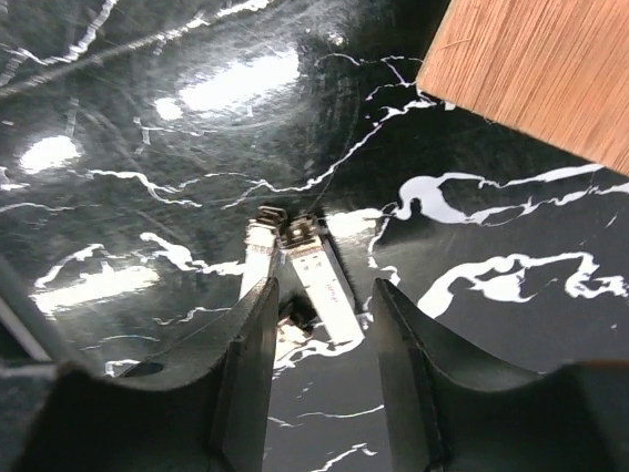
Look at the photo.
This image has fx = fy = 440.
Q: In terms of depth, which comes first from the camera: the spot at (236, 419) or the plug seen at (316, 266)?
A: spot at (236, 419)
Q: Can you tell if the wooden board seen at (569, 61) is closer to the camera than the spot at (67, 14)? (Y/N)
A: Y
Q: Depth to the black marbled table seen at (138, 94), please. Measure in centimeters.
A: 14.7
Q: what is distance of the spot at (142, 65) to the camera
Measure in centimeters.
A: 14.2
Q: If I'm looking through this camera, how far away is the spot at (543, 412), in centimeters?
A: 3.8
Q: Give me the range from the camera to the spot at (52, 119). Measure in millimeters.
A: 156
